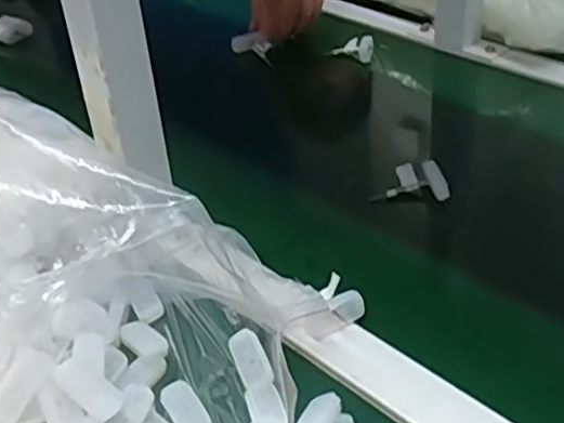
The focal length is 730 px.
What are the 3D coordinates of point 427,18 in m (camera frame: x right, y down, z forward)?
(0.182, -0.241, 0.896)

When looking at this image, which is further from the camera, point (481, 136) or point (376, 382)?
point (481, 136)

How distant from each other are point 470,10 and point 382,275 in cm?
37.4

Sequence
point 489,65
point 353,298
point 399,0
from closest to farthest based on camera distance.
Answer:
point 353,298, point 489,65, point 399,0

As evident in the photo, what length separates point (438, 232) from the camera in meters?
0.95

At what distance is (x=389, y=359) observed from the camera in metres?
0.47

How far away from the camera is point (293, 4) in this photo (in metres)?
0.86

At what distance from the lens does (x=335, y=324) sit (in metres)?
0.49

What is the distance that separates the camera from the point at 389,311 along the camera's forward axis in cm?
101.5

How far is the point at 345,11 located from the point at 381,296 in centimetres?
38.8

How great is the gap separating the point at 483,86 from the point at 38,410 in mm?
634

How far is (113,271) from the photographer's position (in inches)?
18.63

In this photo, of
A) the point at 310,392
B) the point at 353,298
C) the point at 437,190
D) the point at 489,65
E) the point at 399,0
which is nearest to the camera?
the point at 310,392

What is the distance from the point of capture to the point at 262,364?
46.2 cm

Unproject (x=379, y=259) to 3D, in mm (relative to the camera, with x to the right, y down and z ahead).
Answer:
(132, 64, 986)

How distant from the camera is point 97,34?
476 mm

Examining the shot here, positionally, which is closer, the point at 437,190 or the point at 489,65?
the point at 437,190

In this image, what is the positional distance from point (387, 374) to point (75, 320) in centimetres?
19.6

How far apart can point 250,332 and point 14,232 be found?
160mm

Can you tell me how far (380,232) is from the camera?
0.97 m

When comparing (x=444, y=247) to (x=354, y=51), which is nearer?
(x=354, y=51)

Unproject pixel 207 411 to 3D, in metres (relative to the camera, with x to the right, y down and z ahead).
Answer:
(-0.044, 0.118, 0.441)

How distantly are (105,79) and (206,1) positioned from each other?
0.87 metres
